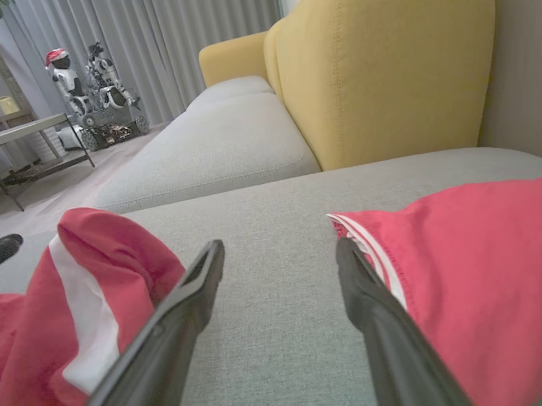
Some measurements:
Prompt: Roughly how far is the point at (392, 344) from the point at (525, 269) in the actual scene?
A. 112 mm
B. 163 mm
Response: B

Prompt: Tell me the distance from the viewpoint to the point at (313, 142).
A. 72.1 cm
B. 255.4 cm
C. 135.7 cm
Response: A

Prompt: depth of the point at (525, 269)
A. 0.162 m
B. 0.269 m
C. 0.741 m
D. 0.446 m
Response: A

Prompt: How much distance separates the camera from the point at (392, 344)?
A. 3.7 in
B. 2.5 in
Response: B

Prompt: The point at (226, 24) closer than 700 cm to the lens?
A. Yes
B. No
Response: A

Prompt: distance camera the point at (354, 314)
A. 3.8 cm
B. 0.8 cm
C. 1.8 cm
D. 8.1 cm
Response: D

